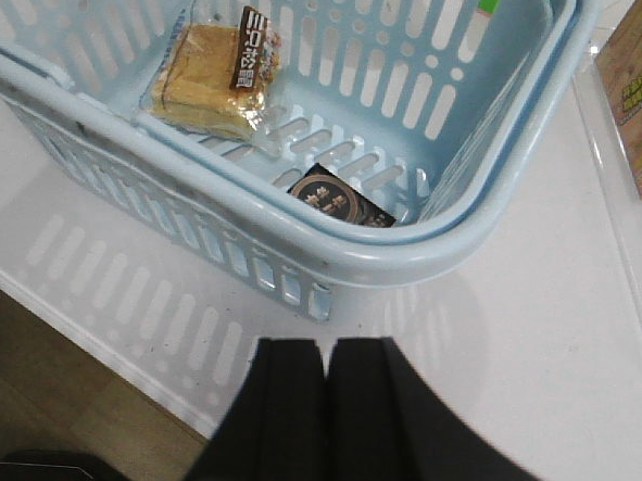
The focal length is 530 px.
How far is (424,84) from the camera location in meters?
0.375

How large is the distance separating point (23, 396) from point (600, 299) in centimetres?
107.7

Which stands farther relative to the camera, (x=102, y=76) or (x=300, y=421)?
(x=102, y=76)

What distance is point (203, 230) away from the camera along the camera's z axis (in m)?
0.318

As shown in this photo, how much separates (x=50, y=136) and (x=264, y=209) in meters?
0.201

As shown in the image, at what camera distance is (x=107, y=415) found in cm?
106.8

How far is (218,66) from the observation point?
39.2cm

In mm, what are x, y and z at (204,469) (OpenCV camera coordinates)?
(-16, 32, 75)

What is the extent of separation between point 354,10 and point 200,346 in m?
0.248

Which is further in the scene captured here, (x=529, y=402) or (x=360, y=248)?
(x=529, y=402)

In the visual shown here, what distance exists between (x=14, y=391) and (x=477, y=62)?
110.3cm

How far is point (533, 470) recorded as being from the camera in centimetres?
34.1

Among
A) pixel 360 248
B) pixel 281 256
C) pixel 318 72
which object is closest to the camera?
pixel 360 248

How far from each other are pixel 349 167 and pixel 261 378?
0.333 m

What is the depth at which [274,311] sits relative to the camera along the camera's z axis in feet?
1.220

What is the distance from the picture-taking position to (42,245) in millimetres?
380

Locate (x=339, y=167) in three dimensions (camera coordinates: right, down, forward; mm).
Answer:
(14, -57, 419)

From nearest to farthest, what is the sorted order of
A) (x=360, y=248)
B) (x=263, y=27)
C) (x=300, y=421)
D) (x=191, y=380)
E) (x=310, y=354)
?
(x=300, y=421)
(x=310, y=354)
(x=360, y=248)
(x=191, y=380)
(x=263, y=27)

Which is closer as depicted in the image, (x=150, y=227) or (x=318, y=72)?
(x=150, y=227)

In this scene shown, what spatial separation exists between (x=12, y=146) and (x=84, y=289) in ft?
0.450

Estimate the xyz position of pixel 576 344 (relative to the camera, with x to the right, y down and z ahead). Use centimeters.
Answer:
(17.8, 7.3, 37.9)

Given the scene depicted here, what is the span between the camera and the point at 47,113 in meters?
0.223

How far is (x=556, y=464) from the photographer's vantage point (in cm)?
34.3
